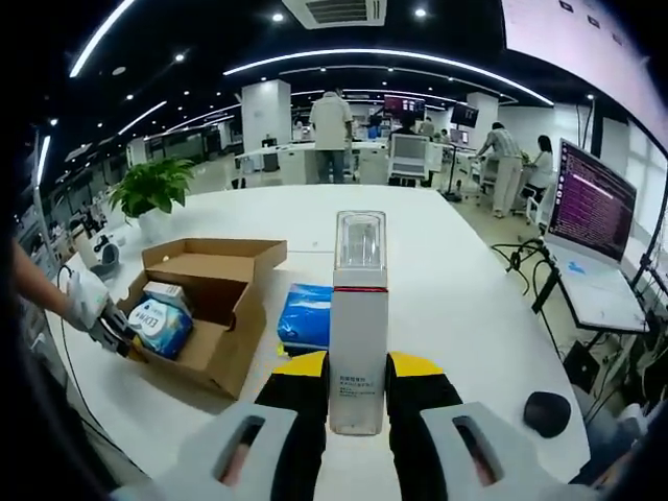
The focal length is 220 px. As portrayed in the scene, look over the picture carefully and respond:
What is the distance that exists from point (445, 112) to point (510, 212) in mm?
3979

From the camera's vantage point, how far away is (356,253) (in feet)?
0.362

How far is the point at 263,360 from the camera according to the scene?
27.9 cm

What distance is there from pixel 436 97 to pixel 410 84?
88.7cm

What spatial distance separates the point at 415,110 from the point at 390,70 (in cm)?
264.1

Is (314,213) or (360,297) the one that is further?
(314,213)

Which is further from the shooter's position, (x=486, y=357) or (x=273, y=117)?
(x=273, y=117)

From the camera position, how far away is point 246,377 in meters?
0.252

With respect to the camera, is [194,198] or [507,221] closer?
[194,198]

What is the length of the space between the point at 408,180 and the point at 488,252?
7.853 ft

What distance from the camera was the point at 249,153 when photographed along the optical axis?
321.3 cm

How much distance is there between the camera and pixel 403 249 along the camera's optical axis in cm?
53.6

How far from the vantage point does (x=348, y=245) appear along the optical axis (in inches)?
4.41

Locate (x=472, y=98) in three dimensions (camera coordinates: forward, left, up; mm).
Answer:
(4339, -3415, 4426)

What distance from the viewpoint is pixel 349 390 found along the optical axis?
0.305 ft

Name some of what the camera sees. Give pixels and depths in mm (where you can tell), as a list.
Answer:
- box (225, 351): 212 mm
- blue soft pack (308, 314): 284 mm
- monitor (591, 208)
- black mouse (545, 413)
- table (459, 282): 430 mm
- upright white bottle (357, 314): 102 mm

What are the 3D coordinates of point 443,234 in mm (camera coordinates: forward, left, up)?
(611, -271, 62)

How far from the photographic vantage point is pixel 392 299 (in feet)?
1.290
